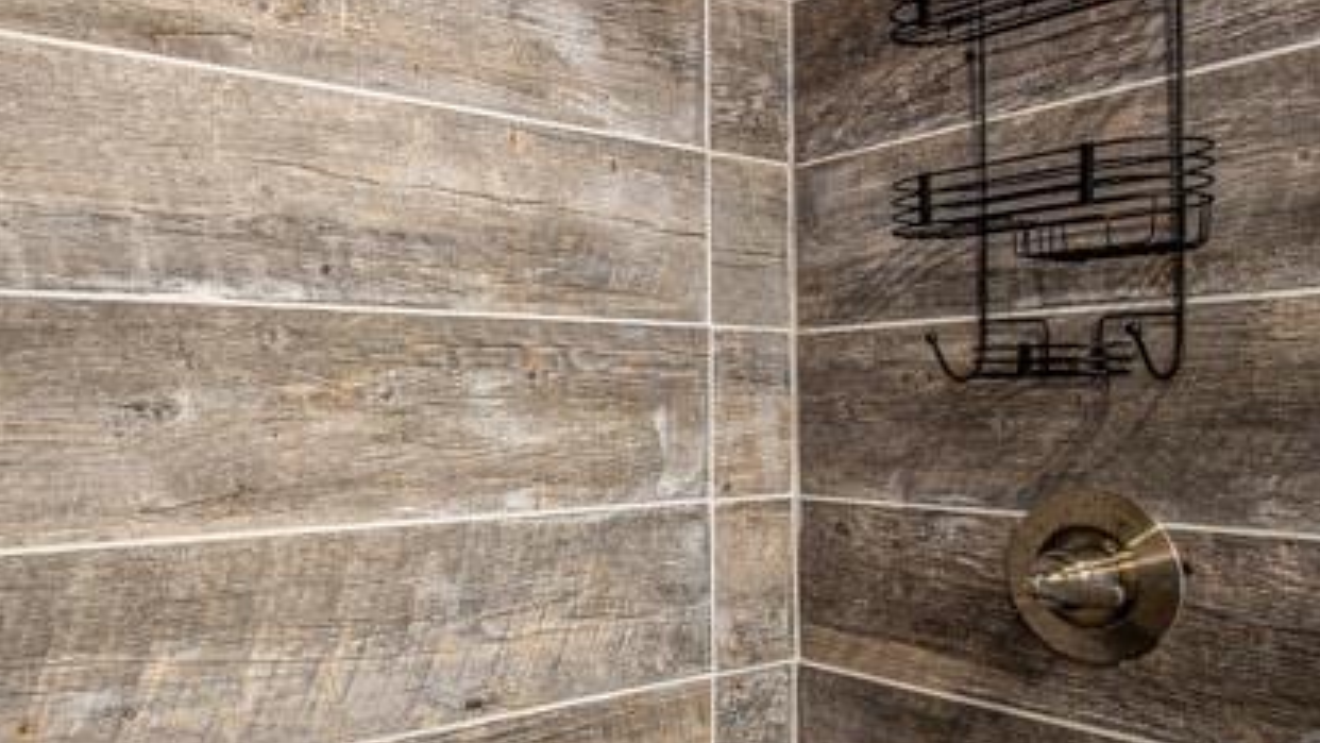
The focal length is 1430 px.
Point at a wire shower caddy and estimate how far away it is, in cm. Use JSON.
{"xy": [1069, 176], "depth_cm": 131.3}
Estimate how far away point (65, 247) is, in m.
1.143
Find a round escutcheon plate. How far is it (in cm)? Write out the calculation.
Pixel: (1095, 575)
Opposite edges: (1028, 514), (1162, 639)
Apparent size = √((1162 − 1028)² + (639 − 514)²) = 183 px
Physical size ≈ 16.3 cm
Depth = focal length × physical size ÷ apparent size = 1430 × 16.3 ÷ 183 = 127.4 cm
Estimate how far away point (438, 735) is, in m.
1.340
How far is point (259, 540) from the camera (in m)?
1.237
